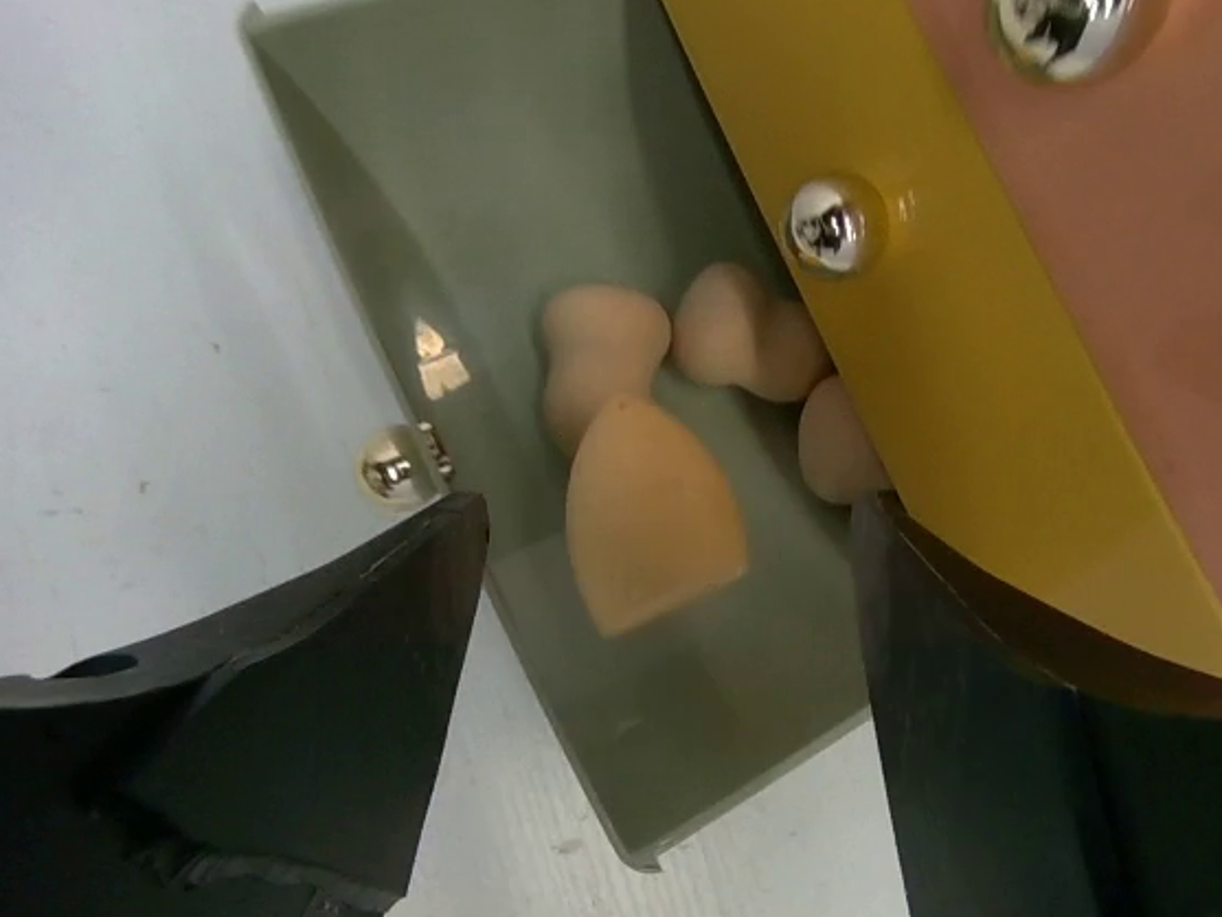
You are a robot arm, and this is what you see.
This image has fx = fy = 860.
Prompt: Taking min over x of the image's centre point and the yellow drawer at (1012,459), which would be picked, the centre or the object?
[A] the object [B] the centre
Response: B

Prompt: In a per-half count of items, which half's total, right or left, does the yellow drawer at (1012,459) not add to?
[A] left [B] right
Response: A

